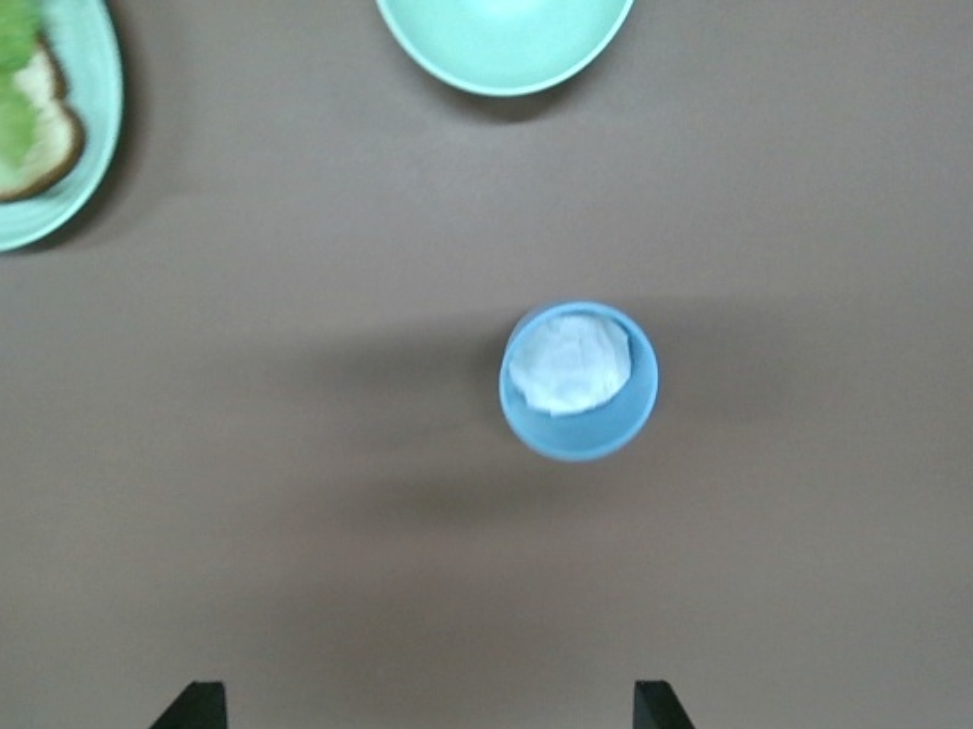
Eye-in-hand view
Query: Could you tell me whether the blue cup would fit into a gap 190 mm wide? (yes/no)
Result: Yes
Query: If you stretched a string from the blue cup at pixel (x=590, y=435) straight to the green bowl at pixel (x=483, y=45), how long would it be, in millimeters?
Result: 224
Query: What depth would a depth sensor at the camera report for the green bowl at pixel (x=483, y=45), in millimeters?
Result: 377
